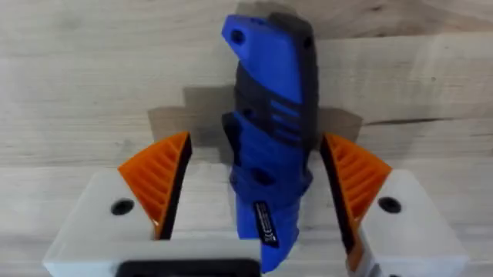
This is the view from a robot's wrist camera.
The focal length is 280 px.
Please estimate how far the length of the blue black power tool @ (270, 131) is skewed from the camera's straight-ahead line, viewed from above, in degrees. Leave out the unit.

9

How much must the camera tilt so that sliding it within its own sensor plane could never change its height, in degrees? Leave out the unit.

35

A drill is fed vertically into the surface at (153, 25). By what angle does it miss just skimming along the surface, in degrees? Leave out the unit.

90

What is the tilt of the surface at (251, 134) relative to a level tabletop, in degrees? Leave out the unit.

21

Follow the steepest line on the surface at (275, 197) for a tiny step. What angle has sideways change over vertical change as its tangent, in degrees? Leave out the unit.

81

